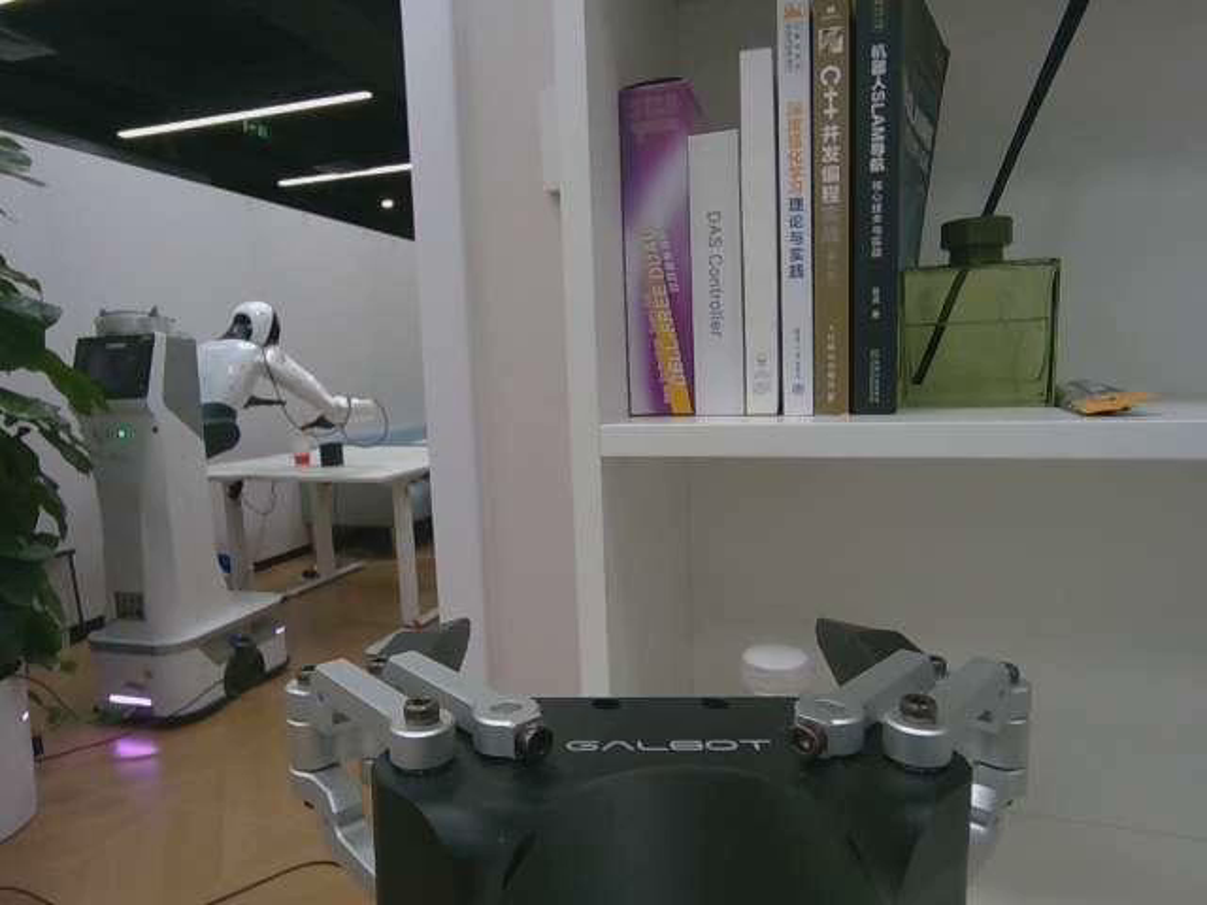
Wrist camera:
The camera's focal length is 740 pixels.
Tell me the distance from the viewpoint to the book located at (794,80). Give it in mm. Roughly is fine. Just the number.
416
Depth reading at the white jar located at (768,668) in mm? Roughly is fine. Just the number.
432
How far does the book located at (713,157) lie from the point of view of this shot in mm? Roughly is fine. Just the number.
440
